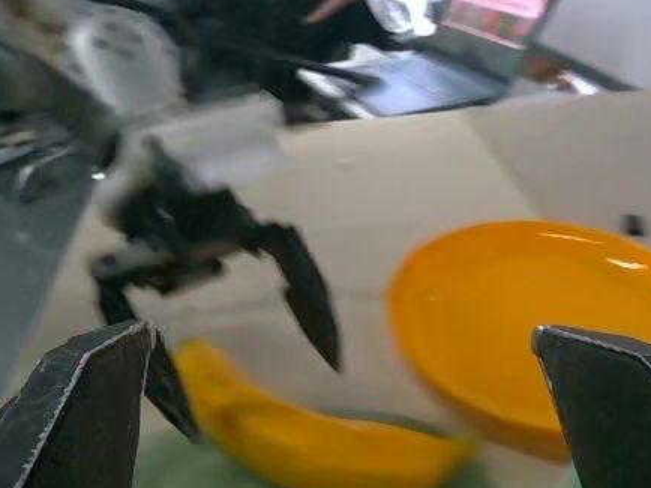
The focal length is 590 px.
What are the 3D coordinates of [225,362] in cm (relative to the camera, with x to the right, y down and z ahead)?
(-5.3, 6.3, 31.2)

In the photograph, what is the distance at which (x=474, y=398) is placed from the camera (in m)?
0.31

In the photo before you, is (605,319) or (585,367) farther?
(605,319)

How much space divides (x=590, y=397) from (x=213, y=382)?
0.782ft

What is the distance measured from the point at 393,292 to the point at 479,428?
10.6 cm

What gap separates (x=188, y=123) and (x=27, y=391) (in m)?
0.19

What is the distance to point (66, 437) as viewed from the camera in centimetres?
6.4

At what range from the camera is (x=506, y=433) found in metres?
0.31

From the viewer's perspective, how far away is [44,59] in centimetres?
28.4

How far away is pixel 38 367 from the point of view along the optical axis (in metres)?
0.07

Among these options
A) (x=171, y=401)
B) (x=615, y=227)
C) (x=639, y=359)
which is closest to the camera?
(x=639, y=359)

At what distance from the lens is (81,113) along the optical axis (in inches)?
11.28

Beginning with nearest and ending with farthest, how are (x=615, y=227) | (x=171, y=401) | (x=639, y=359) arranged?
(x=639, y=359) → (x=171, y=401) → (x=615, y=227)

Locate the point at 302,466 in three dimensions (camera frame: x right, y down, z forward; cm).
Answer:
(-1.1, 10.3, 27.0)

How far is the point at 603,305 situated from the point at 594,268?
0.04 meters

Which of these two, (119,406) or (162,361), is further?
(162,361)

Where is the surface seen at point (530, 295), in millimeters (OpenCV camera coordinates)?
(137, 34, 402)

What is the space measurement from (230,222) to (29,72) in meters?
0.12

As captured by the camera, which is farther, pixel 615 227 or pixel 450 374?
pixel 615 227

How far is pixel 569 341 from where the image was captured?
0.300ft

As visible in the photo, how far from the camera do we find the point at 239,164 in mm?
244

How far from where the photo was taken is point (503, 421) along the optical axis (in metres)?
0.30

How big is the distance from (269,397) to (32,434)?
0.24 m
